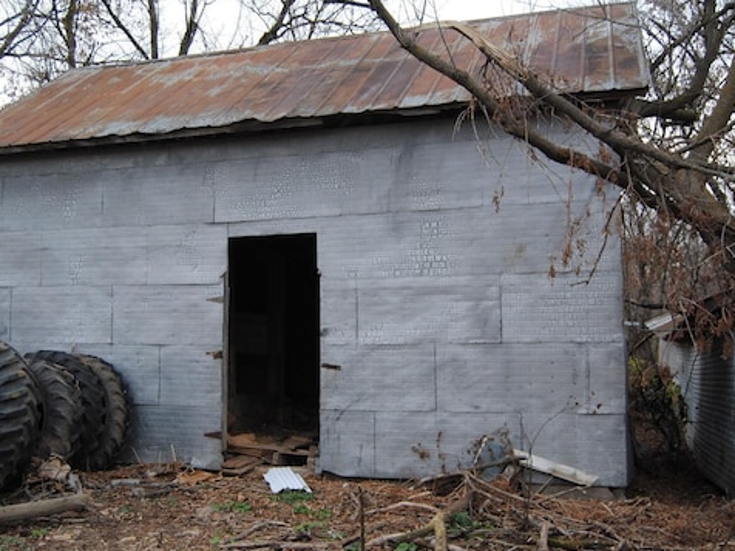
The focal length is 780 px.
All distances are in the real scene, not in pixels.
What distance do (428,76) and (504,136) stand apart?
1.28 m

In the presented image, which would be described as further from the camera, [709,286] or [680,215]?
[709,286]

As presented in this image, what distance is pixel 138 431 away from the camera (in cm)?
842

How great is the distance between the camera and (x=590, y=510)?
633 centimetres

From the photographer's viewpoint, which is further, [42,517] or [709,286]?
[709,286]

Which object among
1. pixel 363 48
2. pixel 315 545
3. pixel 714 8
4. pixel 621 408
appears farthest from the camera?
pixel 714 8

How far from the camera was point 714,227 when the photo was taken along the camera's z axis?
5510 millimetres

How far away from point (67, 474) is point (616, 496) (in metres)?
4.91

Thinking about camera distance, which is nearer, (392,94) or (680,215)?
(680,215)

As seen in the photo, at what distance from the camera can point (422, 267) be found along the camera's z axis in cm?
768

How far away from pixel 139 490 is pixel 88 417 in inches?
39.5

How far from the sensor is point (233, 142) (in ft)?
27.5

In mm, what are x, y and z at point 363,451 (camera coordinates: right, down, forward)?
(-42, 1751, 7720)

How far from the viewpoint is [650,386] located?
11440mm

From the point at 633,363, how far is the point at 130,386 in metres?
9.79

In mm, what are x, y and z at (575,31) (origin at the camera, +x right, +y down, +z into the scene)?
(2488, -2931, 9446)

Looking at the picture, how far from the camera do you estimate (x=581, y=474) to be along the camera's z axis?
7123 mm

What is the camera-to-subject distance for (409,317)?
768 cm

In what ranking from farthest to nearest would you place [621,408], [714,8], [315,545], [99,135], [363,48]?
[714,8]
[363,48]
[99,135]
[621,408]
[315,545]

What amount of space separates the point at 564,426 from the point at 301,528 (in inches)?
108

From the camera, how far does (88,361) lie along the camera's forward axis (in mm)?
8228

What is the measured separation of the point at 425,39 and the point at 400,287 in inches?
155

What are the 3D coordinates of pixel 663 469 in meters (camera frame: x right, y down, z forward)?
(3.57, 2.36, 9.58)
